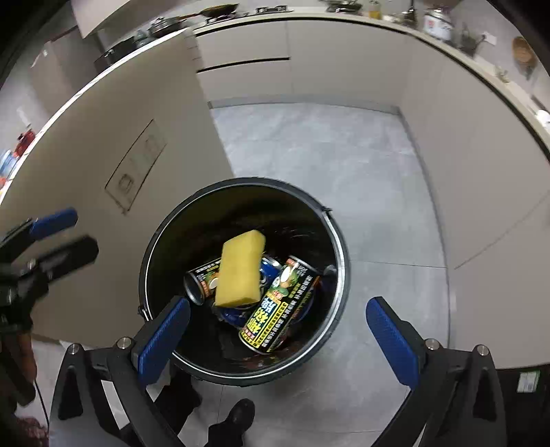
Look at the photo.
Quick one: the point at <296, 181> nearer the lens than the point at <267, 93>? (Y/N)
=> Y.
Quick one: the point at <439, 153> nearer the lens than the point at <107, 230>? (Y/N)
=> N.
Quick one: the point at <158, 278> nearer the lens than the point at <358, 381>? (Y/N)
=> Y.
how far between the point at <332, 414> and the point at <107, 230>
Give it in centimeters.
=> ~90.1 cm
